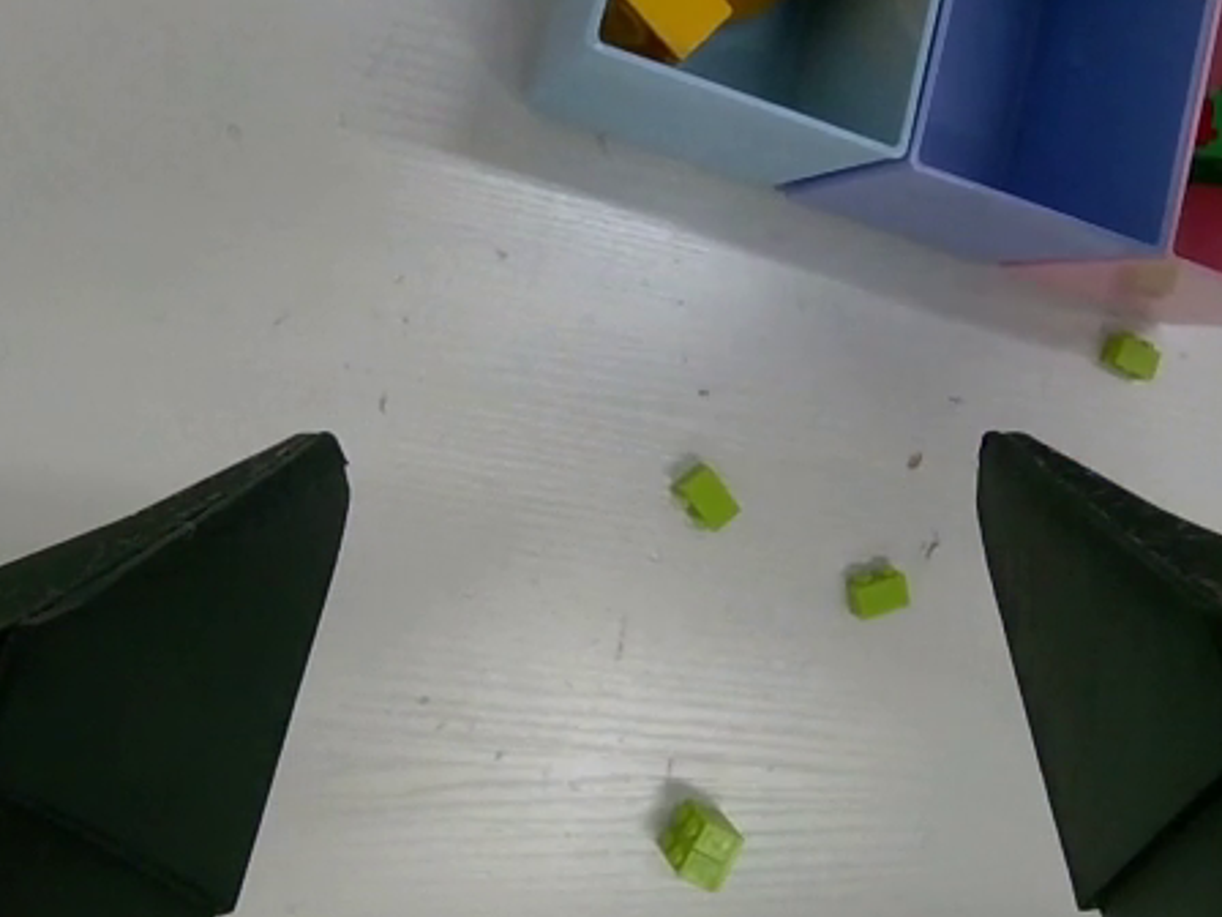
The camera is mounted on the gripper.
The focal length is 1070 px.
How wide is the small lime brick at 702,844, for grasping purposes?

0.019 metres

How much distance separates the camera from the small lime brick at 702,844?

0.284 metres

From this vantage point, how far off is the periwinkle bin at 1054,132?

0.305 metres

